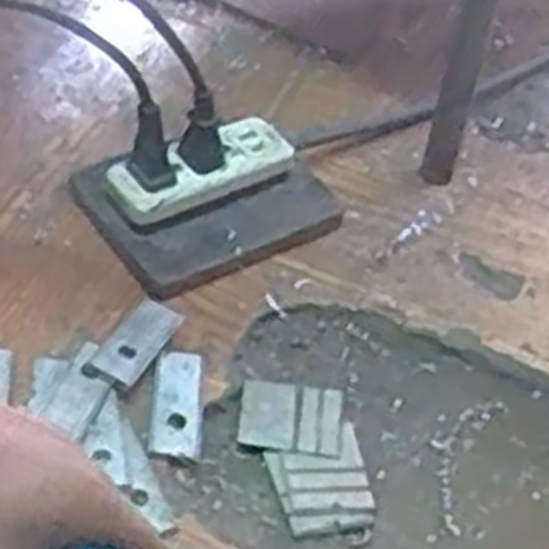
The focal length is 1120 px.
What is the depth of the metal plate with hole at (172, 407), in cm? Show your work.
Opposite edges: (180, 352), (173, 462)
True size ≈ 5.5 cm
Size in pixels = √((180 - 173)² + (462 - 352)²) = 110 px
Distance = focal length · true size / size in pixels = 1120 · 5.5 / 110 = 56.0 cm
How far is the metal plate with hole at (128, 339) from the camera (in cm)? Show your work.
Opposite edges: (168, 306), (104, 382)
True size ≈ 5.2 cm
Size in pixels = √((168 - 104)² + (382 - 306)²) = 99 px
Distance = focal length · true size / size in pixels = 1120 · 5.2 / 99 = 58.8 cm
